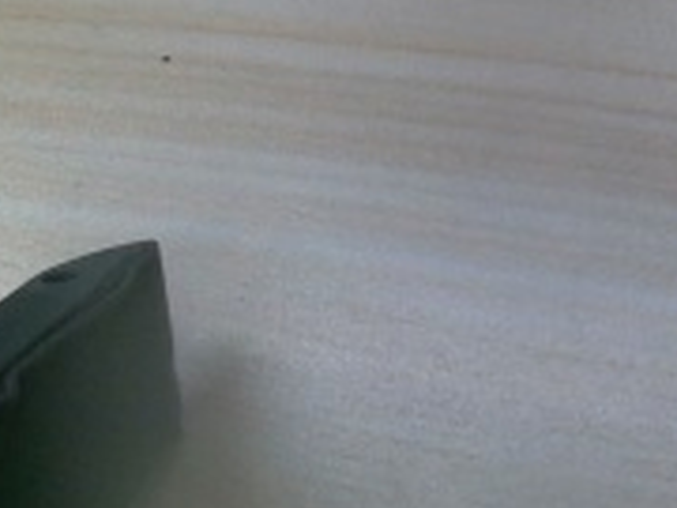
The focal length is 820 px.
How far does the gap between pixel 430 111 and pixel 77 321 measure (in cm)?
6.3

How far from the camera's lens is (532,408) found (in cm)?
9.7

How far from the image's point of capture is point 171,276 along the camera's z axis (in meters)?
0.114

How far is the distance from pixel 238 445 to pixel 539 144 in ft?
0.183

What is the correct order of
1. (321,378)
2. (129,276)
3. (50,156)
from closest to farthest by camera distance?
1. (129,276)
2. (321,378)
3. (50,156)

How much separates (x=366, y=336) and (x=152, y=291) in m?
0.032

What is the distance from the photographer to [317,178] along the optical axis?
0.116 metres

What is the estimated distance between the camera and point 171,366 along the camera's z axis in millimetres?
102

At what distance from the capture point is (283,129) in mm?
121

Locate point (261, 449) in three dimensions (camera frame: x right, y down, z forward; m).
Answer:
(-0.009, 0.023, 0.102)

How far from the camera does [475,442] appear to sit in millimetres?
97

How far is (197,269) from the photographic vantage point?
114 millimetres

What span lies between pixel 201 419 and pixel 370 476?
0.022 metres

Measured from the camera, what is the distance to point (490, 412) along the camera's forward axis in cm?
9.8

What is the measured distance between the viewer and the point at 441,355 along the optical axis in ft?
0.335

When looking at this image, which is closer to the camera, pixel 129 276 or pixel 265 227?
pixel 129 276

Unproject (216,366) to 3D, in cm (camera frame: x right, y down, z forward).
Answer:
(-1.4, 1.4, 10.7)

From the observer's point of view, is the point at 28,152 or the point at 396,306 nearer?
the point at 396,306

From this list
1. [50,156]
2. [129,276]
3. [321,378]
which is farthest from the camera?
[50,156]

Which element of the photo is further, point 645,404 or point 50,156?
point 50,156

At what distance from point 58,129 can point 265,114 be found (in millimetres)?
30

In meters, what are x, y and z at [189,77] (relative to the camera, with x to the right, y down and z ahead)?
(-0.021, -0.026, 0.127)
